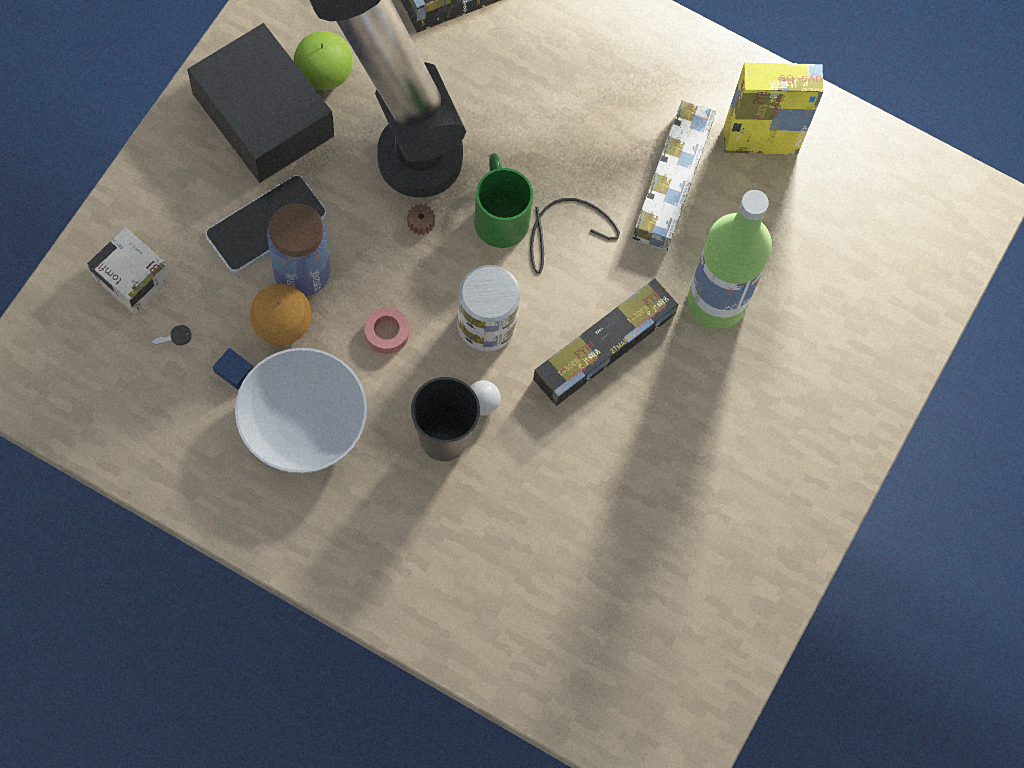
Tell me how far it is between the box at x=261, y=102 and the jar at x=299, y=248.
0.24 metres
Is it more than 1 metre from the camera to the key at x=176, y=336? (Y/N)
Y
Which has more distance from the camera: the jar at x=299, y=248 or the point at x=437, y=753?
The point at x=437, y=753
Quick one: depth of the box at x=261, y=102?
2.53 metres
